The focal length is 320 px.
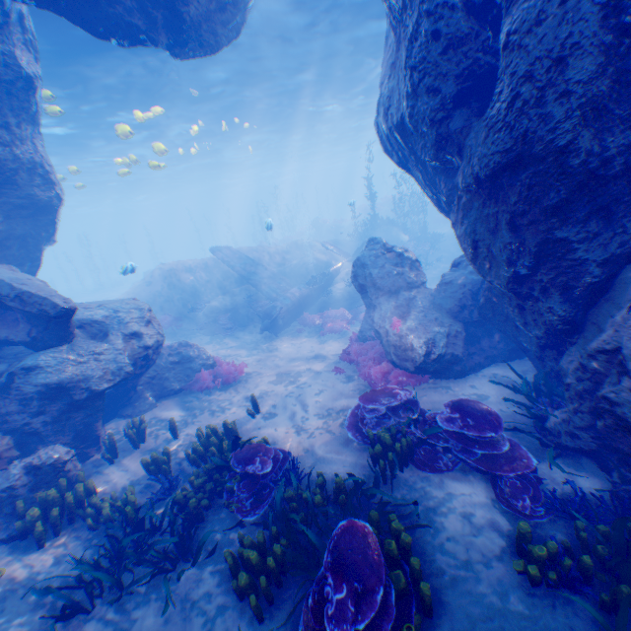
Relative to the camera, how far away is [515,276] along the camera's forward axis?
5.91 metres

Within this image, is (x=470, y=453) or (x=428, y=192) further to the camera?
(x=428, y=192)

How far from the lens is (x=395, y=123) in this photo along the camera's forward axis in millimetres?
7574

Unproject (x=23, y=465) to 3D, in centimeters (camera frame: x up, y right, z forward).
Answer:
(-286, -557, 601)

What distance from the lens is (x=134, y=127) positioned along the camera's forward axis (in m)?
22.5

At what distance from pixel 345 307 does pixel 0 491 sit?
48.2 feet

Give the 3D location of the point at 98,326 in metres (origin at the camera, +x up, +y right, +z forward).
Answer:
(-0.31, -5.98, 8.67)

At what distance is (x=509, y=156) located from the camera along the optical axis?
15.7 feet

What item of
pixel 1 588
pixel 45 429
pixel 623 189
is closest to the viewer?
pixel 623 189

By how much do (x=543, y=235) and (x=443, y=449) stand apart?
4149 mm

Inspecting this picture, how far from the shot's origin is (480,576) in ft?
13.6

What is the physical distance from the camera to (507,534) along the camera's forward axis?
179 inches

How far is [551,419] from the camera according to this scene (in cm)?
578

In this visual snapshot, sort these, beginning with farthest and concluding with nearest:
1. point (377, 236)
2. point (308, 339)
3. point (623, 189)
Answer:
1. point (377, 236)
2. point (308, 339)
3. point (623, 189)

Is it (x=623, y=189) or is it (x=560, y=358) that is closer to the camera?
(x=623, y=189)

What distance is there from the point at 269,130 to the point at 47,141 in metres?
17.7

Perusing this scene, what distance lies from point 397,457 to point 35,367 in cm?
790

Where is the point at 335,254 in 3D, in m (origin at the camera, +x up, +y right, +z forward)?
(4.24, 1.41, 22.05)

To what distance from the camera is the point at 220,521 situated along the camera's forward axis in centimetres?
582

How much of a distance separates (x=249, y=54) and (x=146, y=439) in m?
18.2

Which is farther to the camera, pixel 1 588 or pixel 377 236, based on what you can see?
pixel 377 236

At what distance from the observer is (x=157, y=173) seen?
39.2m

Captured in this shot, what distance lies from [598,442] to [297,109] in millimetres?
29176
